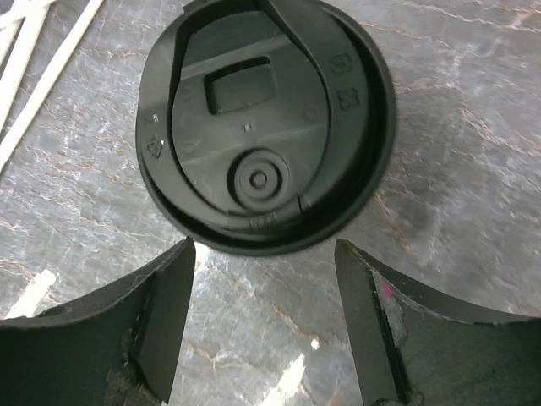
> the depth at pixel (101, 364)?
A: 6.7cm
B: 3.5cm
A
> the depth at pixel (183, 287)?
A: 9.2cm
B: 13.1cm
B
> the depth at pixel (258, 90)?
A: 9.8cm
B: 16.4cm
A
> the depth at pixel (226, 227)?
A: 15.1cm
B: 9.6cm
B
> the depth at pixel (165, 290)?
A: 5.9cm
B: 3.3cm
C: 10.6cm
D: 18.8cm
C
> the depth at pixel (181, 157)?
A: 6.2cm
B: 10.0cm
B
